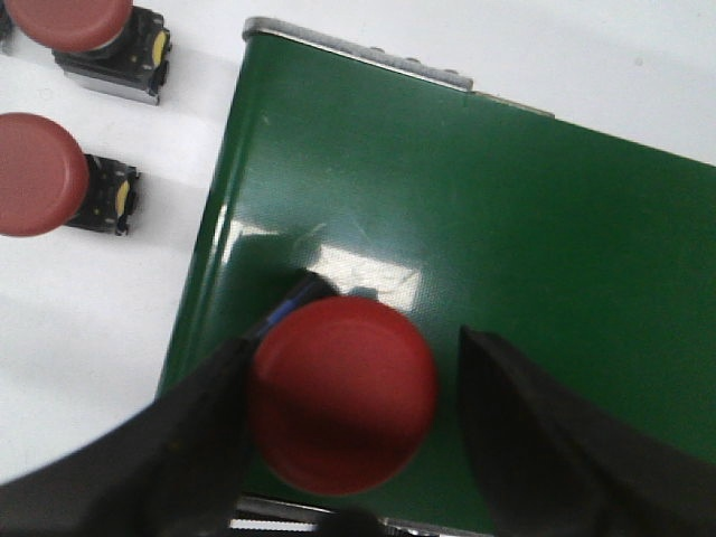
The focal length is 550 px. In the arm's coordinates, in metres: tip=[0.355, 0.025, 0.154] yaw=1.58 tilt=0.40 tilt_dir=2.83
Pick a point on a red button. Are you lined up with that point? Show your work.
Red button: at (43, 165)
Where the gripper would land: (356, 402)
Offset right in the image ≈ -0.088 m
Offset up in the image ≈ 0.056 m
Image right, in the arm's axes = (cos(yaw), sin(yaw)) = (cos(1.58), sin(1.58)) = (-0.009, 1.000)
Image up, in the arm's axes = (-sin(yaw), cos(yaw)) = (-1.000, -0.009)
Move = offset right × image right + offset up × image up = -0.088 × (-0.009, 1.000) + 0.056 × (-1.000, -0.009) = (-0.055, -0.089) m
Target = tip + move = (0.355, 0.025) + (-0.055, -0.089) = (0.300, -0.064) m
Length of the move = √((-0.055)² + (-0.089)²) = 0.105 m
Lined up (within 0.02 m)? 0.105 ≥ 0.02, so no
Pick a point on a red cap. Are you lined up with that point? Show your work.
Red cap: at (65, 25)
Where the gripper would land: (356, 402)
Offset right in the image ≈ -0.084 m
Offset up in the image ≈ 0.100 m
Image right, in the arm's axes = (cos(yaw), sin(yaw)) = (cos(1.58), sin(1.58)) = (-0.009, 1.000)
Image up, in the arm's axes = (-sin(yaw), cos(yaw)) = (-1.000, -0.009)
Move = offset right × image right + offset up × image up = -0.084 × (-0.009, 1.000) + 0.100 × (-1.000, -0.009) = (-0.099, -0.085) m
Target = tip + move = (0.355, 0.025) + (-0.099, -0.085) = (0.256, -0.060) m
Length of the move = √((-0.099)² + (-0.085)²) = 0.130 m
Lined up (within 0.02 m)? 0.130 ≥ 0.02, so no
